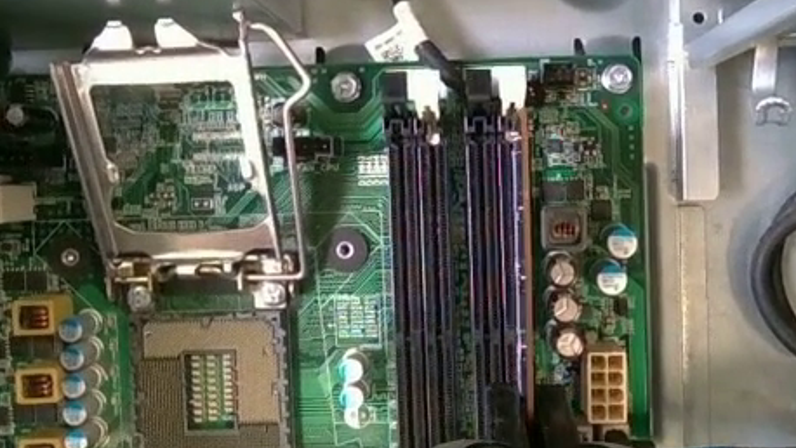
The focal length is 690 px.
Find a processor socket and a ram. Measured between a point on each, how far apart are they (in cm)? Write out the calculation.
Processor socket: at (207, 384), depth: about 18.5 cm
Ram: at (518, 292), depth: about 17.6 cm
Offset in the image plane: about 8.8 cm
Depth offset = 18.5 - 17.6 = 0.9 cm
Total distance = sqrt(offset in the image plane^2 + depth offset^2) = sqrt(8.8^2 + 0.9^2) = 8.8 cm
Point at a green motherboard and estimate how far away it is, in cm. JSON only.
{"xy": [341, 344], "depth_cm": 18.5}
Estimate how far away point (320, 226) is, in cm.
18.4
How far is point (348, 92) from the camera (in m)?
0.182
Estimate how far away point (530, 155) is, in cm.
17.8
